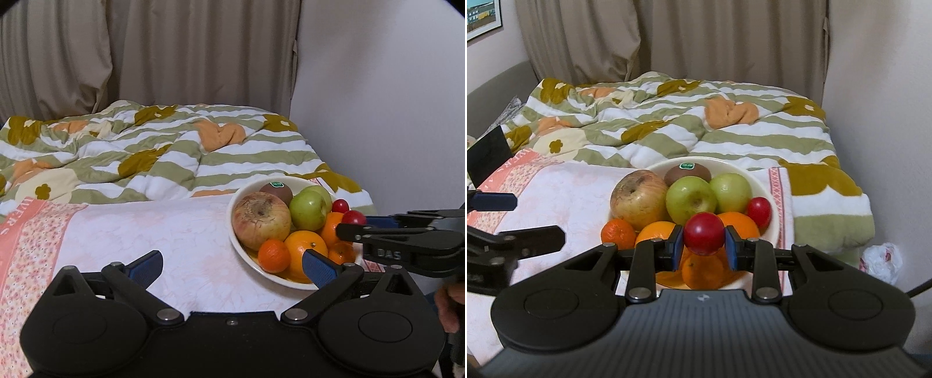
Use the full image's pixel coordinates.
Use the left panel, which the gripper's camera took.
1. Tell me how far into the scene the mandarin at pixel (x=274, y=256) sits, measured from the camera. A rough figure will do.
9 inches.
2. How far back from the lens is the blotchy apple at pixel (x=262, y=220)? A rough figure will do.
10 inches.
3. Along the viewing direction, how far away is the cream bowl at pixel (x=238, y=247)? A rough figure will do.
10 inches.
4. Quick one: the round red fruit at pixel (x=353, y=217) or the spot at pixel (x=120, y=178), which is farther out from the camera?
The spot at pixel (x=120, y=178).
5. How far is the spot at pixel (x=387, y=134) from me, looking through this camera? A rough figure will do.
24 inches.
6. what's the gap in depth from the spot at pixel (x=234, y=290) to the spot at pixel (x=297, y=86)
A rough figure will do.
35 inches.
